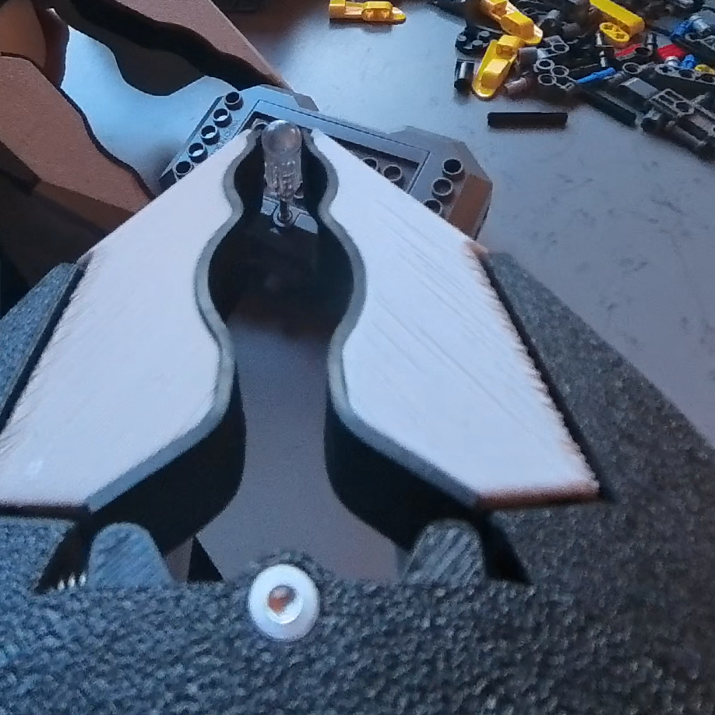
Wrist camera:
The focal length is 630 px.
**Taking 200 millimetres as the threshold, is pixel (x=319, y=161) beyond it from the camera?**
no

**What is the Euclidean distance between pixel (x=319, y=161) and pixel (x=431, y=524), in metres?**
0.071 metres

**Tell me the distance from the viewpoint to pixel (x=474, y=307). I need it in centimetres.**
9.1 centimetres

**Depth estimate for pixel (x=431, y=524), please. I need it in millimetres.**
75 millimetres

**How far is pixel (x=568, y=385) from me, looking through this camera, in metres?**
0.083 metres

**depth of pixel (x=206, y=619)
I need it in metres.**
0.056 metres

